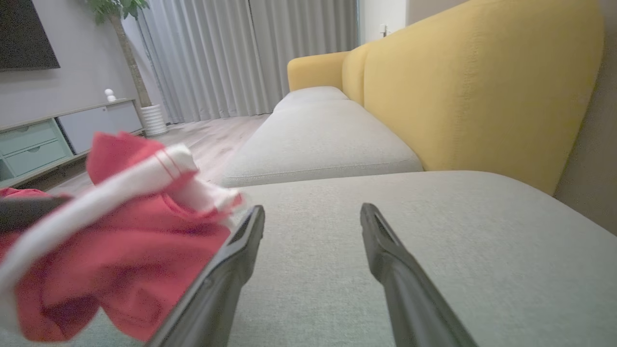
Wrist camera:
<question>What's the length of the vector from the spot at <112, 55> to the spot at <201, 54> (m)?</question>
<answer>The real-world distance between the spot at <112, 55> and the spot at <201, 54> is approximately 1.09 m.</answer>
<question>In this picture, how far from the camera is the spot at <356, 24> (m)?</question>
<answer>The depth at the spot at <356, 24> is 3.17 m.</answer>
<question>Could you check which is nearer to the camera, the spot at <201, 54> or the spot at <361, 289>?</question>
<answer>Between the spot at <201, 54> and the spot at <361, 289>, the one more in the foreground is the spot at <361, 289>.</answer>
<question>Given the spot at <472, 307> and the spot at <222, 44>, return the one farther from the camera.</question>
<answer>Of the spot at <472, 307> and the spot at <222, 44>, the camera is farther from the spot at <222, 44>.</answer>
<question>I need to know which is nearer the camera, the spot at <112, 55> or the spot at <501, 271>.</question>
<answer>Comparing the spot at <112, 55> with the spot at <501, 271>, the nearer to the camera is the spot at <501, 271>.</answer>
